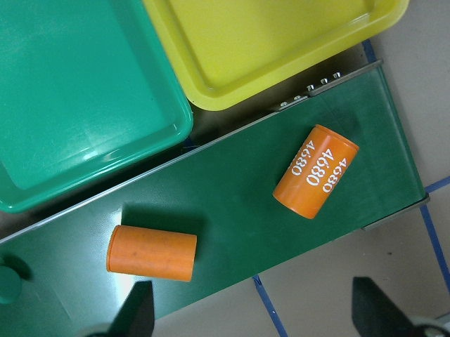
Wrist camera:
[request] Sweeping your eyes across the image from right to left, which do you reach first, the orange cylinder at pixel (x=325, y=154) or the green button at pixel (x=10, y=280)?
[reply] The orange cylinder
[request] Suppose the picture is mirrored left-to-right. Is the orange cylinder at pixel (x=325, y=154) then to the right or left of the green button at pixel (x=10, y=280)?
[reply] Left
